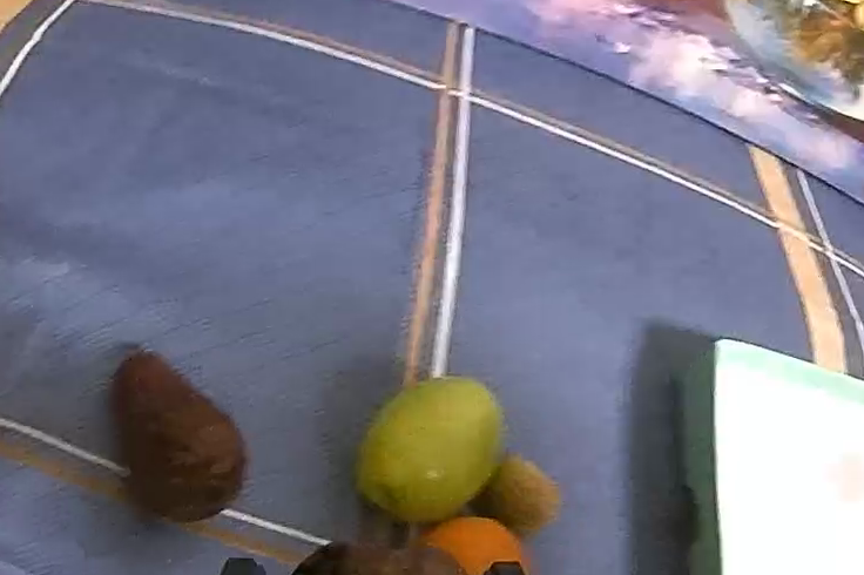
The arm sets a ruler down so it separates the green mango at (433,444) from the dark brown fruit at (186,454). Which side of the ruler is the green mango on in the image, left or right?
right
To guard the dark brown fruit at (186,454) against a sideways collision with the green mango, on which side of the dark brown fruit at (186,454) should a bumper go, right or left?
right
